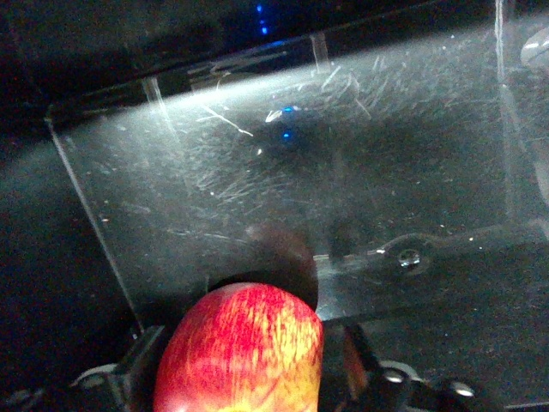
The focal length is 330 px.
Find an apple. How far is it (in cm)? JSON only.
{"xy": [244, 356], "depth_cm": 12.2}
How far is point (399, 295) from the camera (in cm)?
17.0
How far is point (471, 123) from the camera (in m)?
0.139
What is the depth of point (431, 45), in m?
0.130
